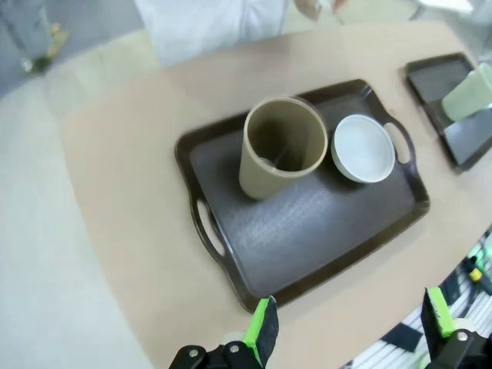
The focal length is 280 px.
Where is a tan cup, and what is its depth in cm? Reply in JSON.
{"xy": [286, 137], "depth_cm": 34.9}
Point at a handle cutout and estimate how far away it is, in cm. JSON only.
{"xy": [402, 149], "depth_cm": 49.7}
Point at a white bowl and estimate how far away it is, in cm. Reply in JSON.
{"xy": [363, 150], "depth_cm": 42.4}
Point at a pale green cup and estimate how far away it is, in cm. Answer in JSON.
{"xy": [470, 96], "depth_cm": 43.6}
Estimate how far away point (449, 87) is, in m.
0.55
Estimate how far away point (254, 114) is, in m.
0.28
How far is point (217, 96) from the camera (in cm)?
44.5
